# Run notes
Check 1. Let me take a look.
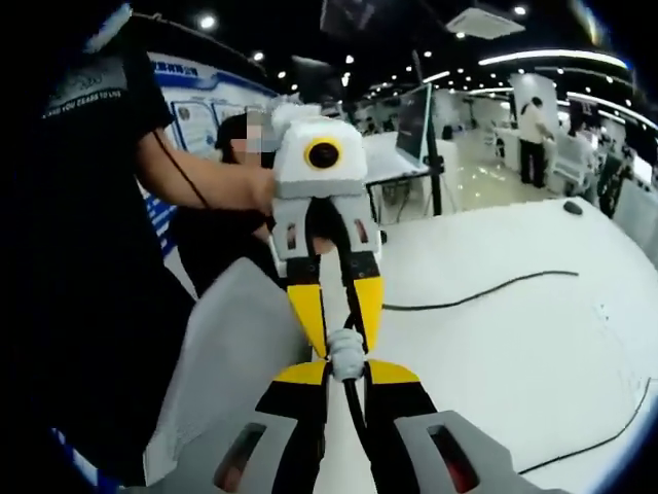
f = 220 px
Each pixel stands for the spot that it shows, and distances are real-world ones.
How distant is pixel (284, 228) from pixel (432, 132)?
0.646 m
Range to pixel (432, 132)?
0.567 m
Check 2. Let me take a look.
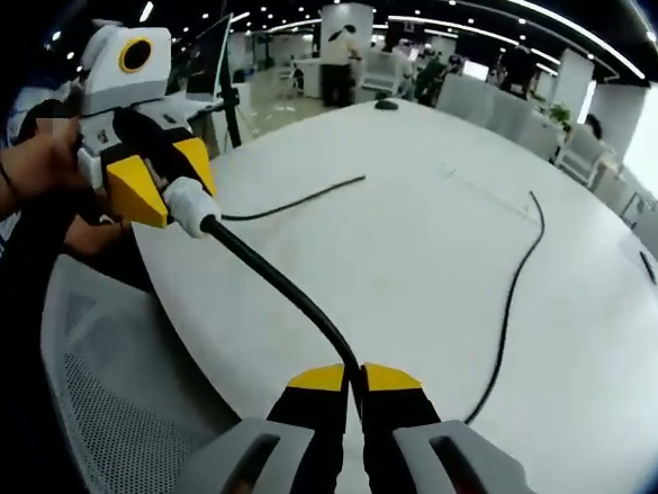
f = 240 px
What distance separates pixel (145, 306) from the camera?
0.269 m
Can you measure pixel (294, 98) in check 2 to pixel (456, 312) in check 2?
4.434 m
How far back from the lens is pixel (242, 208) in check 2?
0.401 m
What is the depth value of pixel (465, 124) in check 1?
4.190 m
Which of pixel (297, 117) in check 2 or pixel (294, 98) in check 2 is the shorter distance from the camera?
Pixel (297, 117) in check 2
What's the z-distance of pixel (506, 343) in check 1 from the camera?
0.242 m
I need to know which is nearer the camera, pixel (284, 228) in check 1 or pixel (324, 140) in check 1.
Pixel (324, 140) in check 1
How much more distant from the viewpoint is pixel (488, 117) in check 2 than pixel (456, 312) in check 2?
0.513 m
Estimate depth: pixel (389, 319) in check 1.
0.351 m
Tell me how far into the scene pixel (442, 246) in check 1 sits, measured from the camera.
0.480 m
